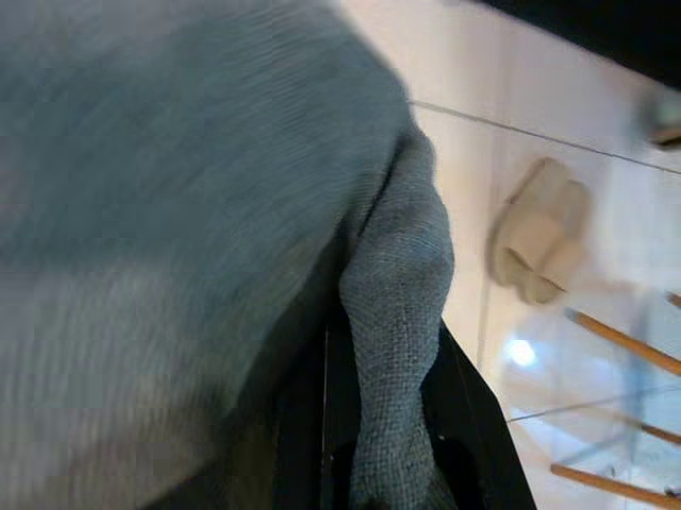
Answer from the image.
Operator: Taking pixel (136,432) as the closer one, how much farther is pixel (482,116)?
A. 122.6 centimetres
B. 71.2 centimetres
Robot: B
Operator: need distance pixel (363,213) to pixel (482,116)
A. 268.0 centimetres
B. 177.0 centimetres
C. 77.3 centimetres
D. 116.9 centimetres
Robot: C
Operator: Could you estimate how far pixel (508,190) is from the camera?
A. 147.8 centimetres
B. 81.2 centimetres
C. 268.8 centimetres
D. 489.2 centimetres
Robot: B
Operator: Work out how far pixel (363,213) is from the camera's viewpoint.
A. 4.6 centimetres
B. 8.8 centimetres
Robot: B
